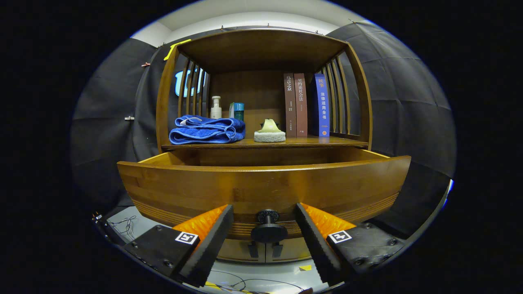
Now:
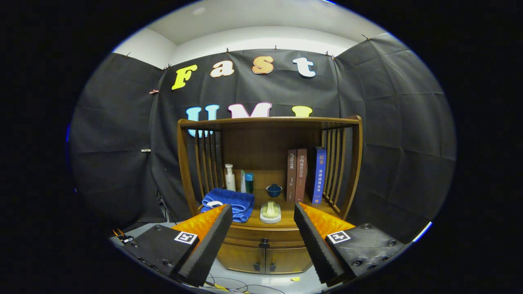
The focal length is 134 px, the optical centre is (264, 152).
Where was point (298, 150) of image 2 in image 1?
[295, 74]
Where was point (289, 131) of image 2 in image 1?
[282, 71]
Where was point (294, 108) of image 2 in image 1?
hidden
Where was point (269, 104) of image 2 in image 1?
hidden
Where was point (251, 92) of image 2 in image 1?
hidden
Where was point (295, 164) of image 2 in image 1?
[293, 87]
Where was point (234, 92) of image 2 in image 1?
hidden
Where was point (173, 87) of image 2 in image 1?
[165, 58]
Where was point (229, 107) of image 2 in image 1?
hidden
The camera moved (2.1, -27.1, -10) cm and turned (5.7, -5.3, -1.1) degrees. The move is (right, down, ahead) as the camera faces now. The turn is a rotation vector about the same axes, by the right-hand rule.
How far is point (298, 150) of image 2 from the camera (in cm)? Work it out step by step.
Same point in image 1: (295, 74)
Lens distortion: too large to triangulate
Depth ≈ 51.2 cm
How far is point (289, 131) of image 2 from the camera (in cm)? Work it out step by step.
Same point in image 1: (282, 71)
Lens distortion: too large to triangulate
Depth ≈ 66.1 cm
